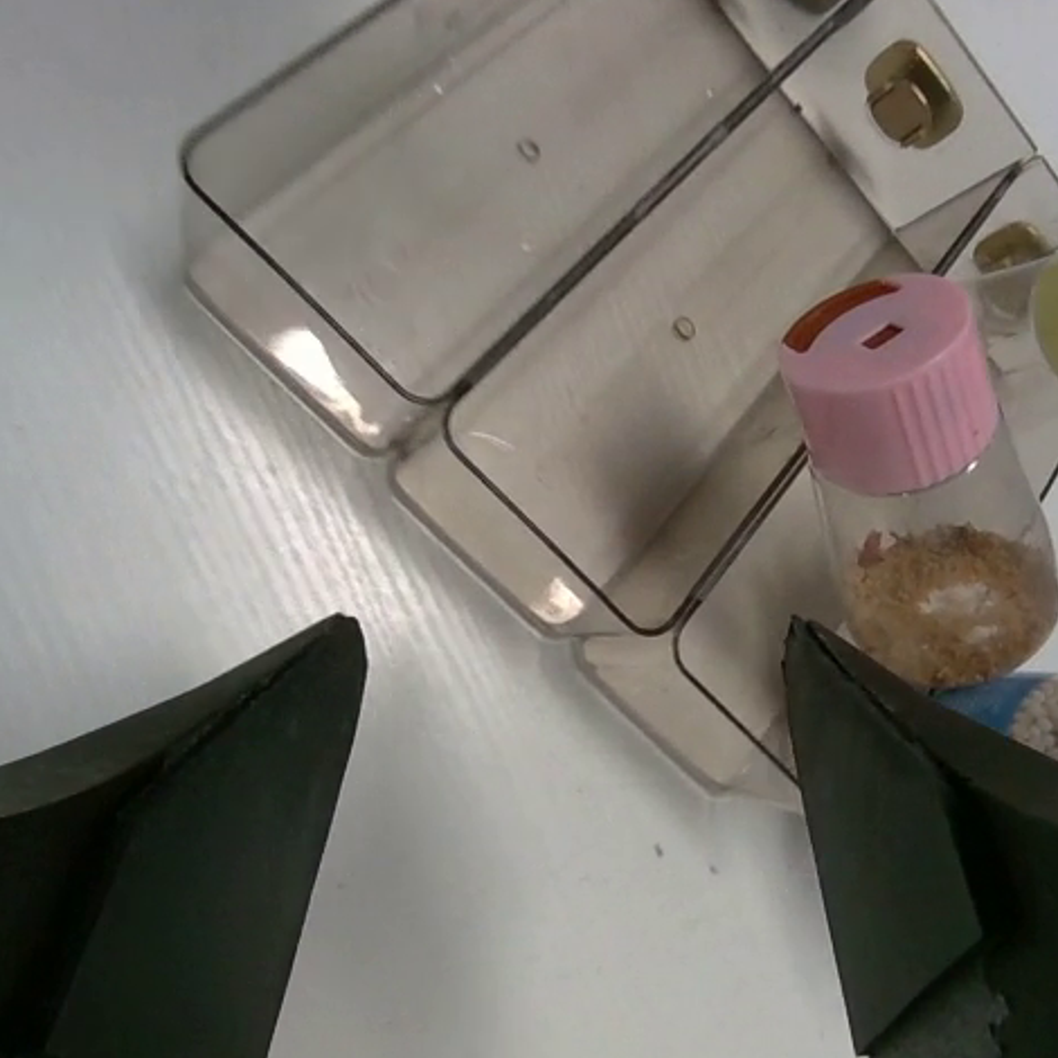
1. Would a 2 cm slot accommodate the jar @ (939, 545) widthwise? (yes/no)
No.
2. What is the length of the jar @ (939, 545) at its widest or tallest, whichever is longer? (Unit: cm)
11.5 cm.
